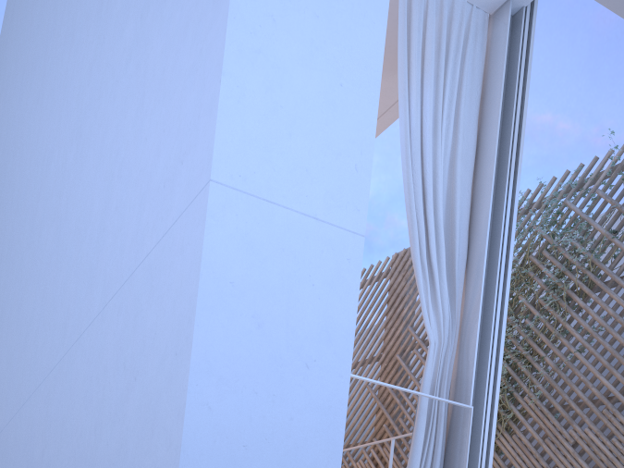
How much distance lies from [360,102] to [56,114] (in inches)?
55.6

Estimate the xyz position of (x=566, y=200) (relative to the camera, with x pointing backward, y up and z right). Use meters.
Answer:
(-5.93, 0.19, 1.74)

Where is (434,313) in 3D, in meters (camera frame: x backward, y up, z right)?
(-3.63, -0.33, 0.55)

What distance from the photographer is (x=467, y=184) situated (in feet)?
12.8

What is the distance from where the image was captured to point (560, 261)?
19.1 feet

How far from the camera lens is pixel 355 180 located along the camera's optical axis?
98 cm

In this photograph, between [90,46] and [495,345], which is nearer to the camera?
[90,46]

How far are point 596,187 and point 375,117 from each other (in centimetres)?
516

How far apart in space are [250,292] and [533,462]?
481 centimetres

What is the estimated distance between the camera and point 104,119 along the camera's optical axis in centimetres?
154

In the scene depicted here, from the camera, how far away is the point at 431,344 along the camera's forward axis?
3535mm

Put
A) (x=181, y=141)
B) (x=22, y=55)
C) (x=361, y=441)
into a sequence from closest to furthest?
(x=181, y=141), (x=22, y=55), (x=361, y=441)

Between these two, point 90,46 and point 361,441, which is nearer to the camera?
point 90,46

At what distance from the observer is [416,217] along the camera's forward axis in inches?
146

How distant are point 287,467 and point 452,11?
360cm

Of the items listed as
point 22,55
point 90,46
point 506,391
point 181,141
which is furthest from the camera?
point 506,391

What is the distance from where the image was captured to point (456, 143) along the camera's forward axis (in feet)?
13.0

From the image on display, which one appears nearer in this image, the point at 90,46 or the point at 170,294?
the point at 170,294

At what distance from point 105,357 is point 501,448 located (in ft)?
15.7

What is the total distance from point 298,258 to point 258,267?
0.05 metres

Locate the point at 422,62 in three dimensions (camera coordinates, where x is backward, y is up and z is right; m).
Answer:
(-4.03, 0.68, 0.48)

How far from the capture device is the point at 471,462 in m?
3.36

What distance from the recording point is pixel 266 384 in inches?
32.8
